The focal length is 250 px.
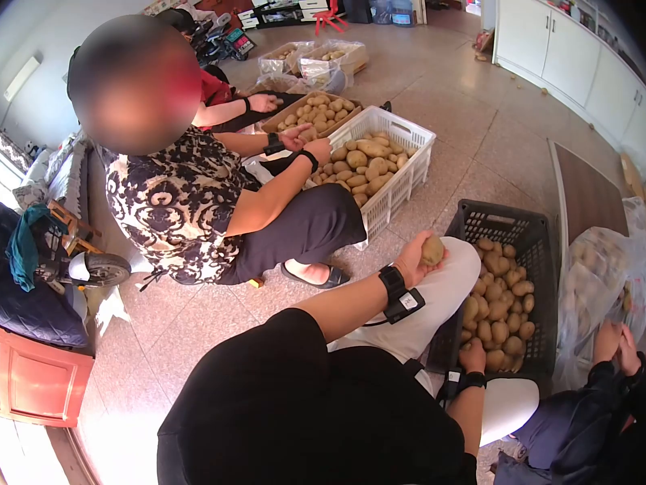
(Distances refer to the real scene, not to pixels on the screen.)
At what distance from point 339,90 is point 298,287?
3.693ft

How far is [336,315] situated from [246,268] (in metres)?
0.379

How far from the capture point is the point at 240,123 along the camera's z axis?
1047 mm

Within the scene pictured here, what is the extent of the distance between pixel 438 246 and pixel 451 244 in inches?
2.38

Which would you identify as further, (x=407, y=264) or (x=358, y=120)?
(x=358, y=120)

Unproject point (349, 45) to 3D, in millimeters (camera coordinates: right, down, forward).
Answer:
(247, -1535, 1495)

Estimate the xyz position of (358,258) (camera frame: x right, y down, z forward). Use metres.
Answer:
(0.136, 0.058, 0.937)

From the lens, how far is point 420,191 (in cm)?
101.7

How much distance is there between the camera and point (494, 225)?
2.266 ft

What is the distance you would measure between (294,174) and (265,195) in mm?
105

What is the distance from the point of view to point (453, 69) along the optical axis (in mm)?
1581

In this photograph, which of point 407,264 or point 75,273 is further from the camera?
point 75,273

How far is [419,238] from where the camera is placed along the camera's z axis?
0.443 metres

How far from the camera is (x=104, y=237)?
1.498 m

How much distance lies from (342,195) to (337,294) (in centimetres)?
26.7

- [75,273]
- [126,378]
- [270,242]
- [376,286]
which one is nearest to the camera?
[376,286]

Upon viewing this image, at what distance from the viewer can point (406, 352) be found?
43.4 centimetres

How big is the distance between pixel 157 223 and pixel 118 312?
1229 millimetres

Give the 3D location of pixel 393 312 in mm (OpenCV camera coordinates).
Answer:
(118, 115, 392)

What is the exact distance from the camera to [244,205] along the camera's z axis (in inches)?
18.91

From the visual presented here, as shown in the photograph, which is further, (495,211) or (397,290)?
(495,211)

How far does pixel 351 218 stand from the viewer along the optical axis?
1.891ft

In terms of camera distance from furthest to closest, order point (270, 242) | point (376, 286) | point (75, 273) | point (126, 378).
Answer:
point (126, 378) > point (75, 273) > point (270, 242) > point (376, 286)
